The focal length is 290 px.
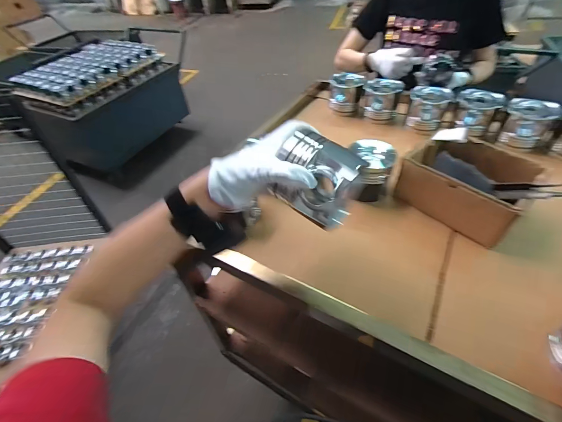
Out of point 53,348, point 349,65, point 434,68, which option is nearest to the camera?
point 53,348

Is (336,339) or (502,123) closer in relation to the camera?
(336,339)

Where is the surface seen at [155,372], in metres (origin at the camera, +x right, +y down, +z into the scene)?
(-0.656, 0.847, 1.505)

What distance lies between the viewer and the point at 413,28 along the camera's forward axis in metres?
1.019

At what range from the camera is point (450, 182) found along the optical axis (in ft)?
1.554

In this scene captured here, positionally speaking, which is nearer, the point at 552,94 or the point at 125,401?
the point at 125,401

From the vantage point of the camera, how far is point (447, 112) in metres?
0.730

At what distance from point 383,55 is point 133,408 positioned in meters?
1.879

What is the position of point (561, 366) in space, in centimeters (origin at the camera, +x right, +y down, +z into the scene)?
(33.7, 18.7, 34.5)

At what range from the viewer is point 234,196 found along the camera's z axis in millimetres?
326

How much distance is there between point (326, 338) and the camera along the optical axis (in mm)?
594

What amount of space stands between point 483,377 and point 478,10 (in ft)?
3.757

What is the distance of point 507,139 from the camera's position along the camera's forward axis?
2.241ft

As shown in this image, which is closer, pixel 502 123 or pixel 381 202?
pixel 381 202

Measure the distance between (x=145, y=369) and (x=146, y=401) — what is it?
16.0 cm

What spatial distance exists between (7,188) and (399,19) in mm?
2230

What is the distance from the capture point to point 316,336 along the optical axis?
1.955 feet

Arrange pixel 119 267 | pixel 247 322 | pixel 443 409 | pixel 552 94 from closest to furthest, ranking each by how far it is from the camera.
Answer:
pixel 119 267 < pixel 443 409 < pixel 247 322 < pixel 552 94

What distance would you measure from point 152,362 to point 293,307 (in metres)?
1.279

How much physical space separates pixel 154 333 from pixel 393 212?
1428mm

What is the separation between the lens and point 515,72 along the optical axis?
2086mm

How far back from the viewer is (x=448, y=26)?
0.955 metres

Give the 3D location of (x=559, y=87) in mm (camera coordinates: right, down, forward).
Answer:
(1833, -810, 1894)
